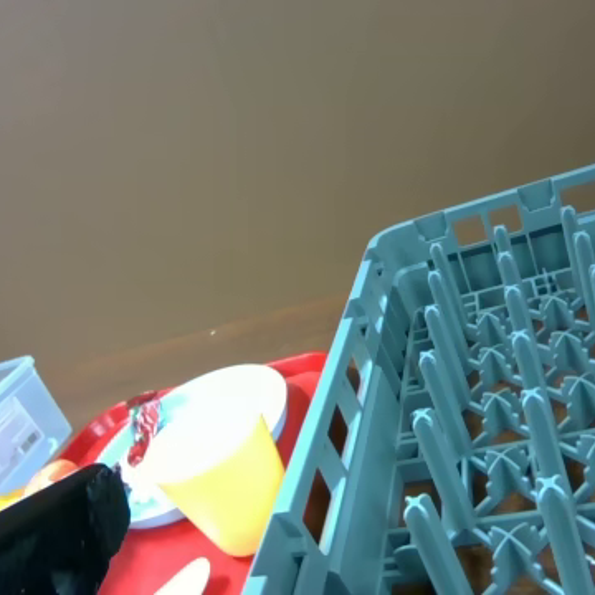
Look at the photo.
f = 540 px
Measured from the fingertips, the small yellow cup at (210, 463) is 0.228 m away.
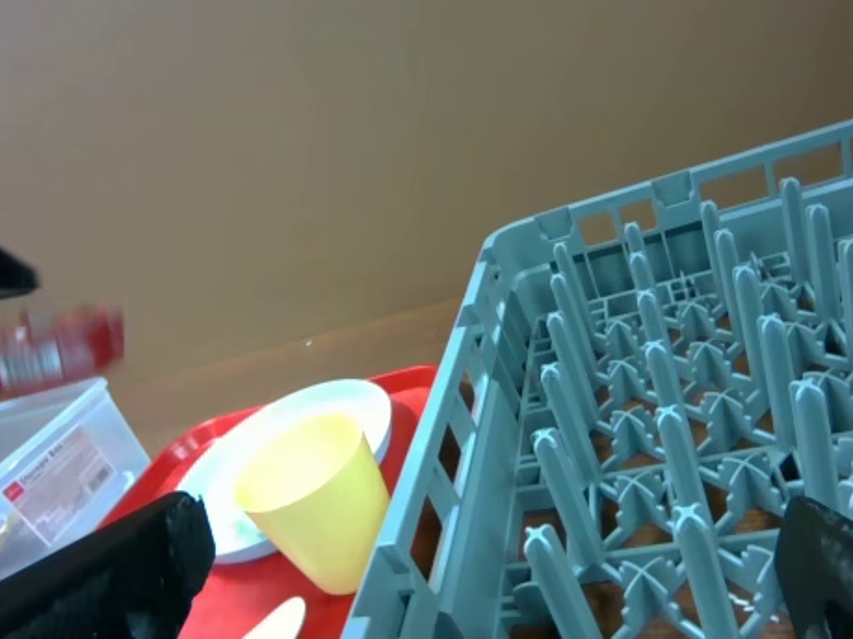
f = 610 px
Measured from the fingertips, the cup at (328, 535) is 0.244 m away.
